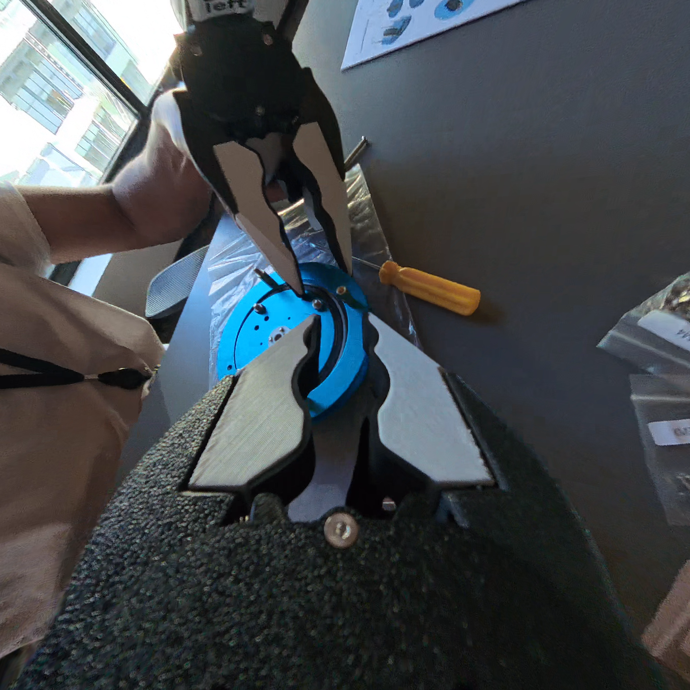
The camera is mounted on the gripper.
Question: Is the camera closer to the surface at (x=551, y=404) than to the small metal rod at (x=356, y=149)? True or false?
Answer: True.

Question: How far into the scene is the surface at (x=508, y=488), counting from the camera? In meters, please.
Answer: I'd estimate 0.062 m.

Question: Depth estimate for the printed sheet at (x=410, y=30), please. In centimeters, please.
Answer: Maybe 30.6 cm.

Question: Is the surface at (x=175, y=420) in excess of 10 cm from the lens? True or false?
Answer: True.

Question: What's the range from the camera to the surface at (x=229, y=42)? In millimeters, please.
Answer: I'd say 173 mm.

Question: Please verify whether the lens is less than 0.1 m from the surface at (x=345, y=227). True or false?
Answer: False.

